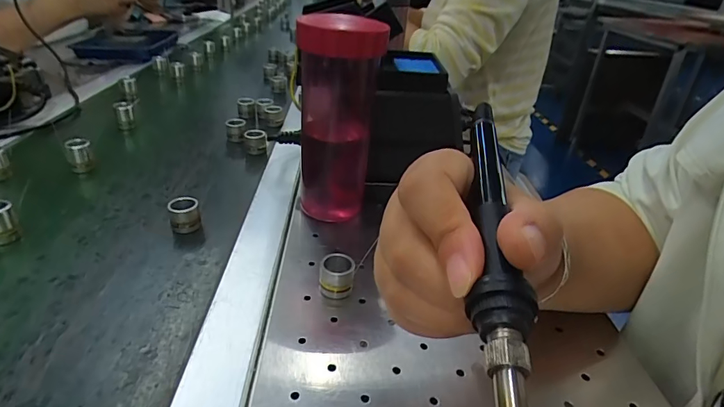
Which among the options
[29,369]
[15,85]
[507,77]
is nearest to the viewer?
[29,369]

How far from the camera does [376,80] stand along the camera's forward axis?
0.398 m

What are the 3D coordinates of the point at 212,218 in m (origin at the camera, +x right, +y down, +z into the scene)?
(-0.139, 0.014, 0.401)

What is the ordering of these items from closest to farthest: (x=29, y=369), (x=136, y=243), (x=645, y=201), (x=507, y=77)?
(x=29, y=369), (x=645, y=201), (x=136, y=243), (x=507, y=77)

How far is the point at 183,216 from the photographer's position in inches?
14.26

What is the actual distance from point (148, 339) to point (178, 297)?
0.127 feet

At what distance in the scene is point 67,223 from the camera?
38.0 centimetres

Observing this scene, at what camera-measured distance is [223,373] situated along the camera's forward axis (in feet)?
0.809

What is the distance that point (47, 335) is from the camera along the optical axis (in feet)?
0.885

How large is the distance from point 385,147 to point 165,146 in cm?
28.0

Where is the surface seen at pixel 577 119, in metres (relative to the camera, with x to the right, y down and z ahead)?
(1.274, -0.496, 2.551)

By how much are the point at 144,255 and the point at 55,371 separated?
0.108 m

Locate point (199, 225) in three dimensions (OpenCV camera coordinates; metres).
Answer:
(-0.141, 0.019, 0.373)

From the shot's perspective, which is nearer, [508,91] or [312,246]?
[312,246]

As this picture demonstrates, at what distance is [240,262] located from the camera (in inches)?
12.94

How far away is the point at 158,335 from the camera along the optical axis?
0.273 m

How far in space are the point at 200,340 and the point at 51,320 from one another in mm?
103

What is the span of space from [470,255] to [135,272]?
274 mm

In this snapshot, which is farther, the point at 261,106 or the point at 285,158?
the point at 261,106

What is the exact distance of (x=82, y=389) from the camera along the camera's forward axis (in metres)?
0.237

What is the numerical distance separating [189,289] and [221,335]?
58mm

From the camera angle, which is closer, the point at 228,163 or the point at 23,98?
the point at 228,163

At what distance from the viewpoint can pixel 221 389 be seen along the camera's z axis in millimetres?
238
